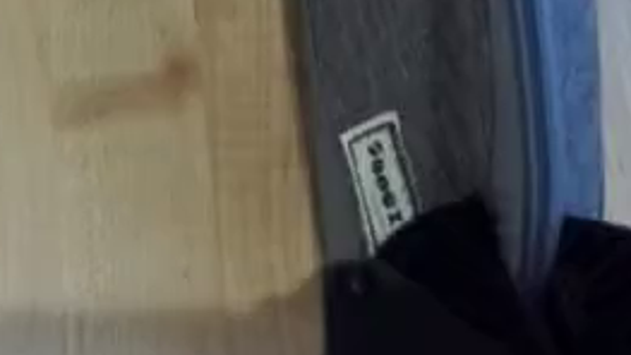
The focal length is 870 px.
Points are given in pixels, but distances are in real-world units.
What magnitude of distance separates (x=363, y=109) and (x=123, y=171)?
0.271ft

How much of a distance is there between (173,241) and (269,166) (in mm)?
37

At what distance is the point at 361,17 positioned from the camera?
22.7 centimetres

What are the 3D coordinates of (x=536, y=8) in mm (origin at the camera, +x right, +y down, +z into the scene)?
(45, -34, 178)

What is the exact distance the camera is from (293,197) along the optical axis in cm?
26.9

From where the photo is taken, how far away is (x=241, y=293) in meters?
0.260

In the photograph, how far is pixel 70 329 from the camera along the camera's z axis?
0.252 metres

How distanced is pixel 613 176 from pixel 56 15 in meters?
0.185

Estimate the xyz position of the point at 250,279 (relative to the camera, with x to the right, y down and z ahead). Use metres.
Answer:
(-0.019, 0.031, 0.261)

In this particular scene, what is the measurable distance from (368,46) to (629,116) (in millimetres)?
111

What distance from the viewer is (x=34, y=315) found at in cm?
25.2

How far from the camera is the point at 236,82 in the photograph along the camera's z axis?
277 mm

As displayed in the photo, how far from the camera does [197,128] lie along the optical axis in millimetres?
272

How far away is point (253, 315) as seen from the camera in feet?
0.849

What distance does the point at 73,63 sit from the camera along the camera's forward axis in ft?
0.897

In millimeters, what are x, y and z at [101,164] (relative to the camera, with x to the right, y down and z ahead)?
(-65, -4, 266)
